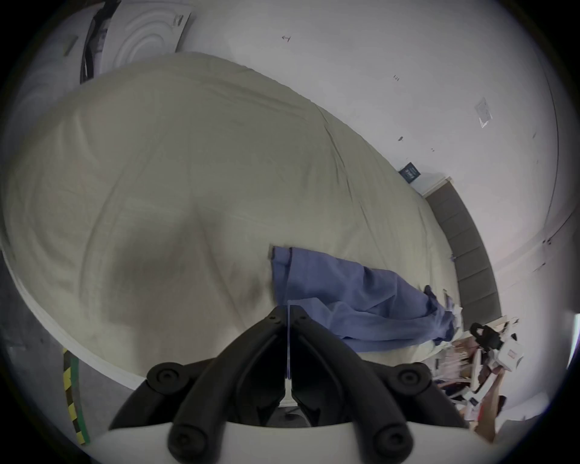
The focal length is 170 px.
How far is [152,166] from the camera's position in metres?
0.162

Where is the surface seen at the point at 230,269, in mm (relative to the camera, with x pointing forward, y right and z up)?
(168, -61, -38)

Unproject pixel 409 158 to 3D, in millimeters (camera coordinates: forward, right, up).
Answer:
(1036, 922, 575)

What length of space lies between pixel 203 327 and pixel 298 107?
2.281 ft

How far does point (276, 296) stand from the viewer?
0.589 feet

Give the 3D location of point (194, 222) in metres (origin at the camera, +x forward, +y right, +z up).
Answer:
(0.168, -0.104, 0.011)

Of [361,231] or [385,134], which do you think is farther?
[385,134]

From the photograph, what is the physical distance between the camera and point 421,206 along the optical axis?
928 mm

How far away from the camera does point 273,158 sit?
11.47 inches

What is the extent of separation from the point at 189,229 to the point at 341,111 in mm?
1107

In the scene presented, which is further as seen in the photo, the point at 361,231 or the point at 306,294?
the point at 361,231

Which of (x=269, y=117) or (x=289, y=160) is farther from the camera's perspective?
(x=269, y=117)

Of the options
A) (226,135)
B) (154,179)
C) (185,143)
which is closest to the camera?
(154,179)

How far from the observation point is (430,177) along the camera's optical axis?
3.680ft

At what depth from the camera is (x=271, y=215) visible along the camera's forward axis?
9.01 inches

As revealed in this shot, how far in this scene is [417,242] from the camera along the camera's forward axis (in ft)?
1.807

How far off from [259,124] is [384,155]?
1116 mm

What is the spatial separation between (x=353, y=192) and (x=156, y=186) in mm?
396

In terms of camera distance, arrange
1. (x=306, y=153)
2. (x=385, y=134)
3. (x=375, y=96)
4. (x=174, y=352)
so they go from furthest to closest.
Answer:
1. (x=385, y=134)
2. (x=375, y=96)
3. (x=306, y=153)
4. (x=174, y=352)

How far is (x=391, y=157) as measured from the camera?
106.7 cm

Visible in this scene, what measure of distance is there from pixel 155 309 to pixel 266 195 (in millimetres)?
197

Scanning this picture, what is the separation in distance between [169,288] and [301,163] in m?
0.307

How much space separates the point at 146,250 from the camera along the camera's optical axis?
5.00 inches
